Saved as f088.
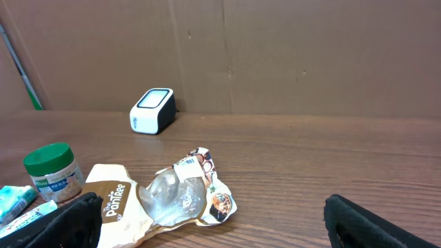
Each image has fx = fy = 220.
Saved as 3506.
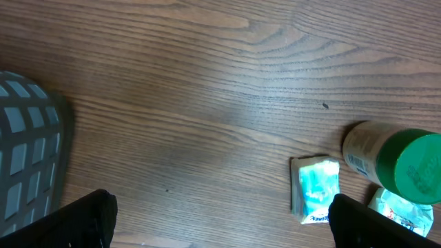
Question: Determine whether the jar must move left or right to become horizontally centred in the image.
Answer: left

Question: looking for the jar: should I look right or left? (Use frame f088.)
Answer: left

